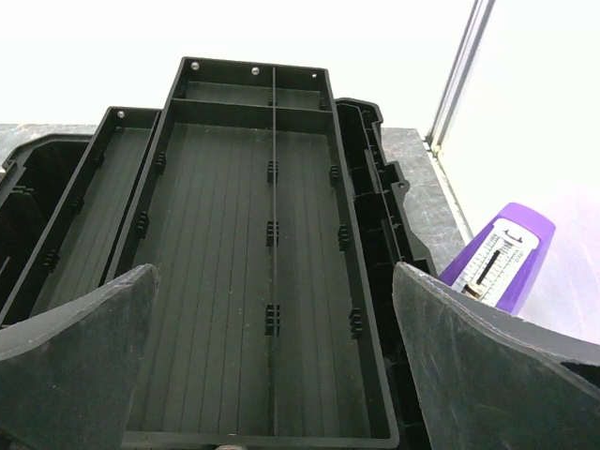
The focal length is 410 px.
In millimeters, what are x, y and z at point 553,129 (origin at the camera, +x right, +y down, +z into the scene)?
(290, -109, 477)

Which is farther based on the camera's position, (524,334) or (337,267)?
(337,267)

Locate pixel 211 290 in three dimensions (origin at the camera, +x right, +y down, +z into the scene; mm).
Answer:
(-56, 41, 254)

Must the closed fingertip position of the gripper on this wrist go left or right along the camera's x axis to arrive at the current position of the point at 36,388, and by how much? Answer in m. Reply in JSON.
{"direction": "left", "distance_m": 0.040}

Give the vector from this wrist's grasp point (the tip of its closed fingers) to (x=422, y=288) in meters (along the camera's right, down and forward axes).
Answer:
(0.046, 0.001, -0.026)

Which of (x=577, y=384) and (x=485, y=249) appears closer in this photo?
(x=577, y=384)

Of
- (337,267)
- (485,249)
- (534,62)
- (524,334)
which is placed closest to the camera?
(524,334)

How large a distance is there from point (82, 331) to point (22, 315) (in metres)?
0.244

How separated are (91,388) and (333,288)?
187mm

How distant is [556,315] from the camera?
1.543ft

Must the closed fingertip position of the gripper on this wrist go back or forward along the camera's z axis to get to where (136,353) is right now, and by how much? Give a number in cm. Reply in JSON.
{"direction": "back", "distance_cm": 2.3}

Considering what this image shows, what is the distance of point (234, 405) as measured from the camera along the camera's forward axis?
20.9 cm

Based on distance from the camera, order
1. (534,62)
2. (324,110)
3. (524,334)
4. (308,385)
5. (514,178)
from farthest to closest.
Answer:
(514,178), (534,62), (324,110), (308,385), (524,334)

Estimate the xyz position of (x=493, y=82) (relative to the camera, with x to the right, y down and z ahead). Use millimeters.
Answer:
(280, -206, 600)

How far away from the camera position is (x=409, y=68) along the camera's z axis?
688mm

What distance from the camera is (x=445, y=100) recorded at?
2.347ft

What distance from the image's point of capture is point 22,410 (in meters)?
0.069

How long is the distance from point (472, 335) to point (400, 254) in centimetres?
24.1

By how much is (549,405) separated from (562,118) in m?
0.491

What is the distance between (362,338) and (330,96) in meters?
0.251

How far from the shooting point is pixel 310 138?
0.381 m

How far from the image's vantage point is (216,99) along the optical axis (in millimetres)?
407

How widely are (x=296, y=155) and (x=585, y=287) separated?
1.079ft

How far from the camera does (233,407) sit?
208 millimetres

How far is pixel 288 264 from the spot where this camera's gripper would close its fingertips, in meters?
0.127

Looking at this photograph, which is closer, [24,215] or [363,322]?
[363,322]

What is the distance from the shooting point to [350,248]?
0.915ft
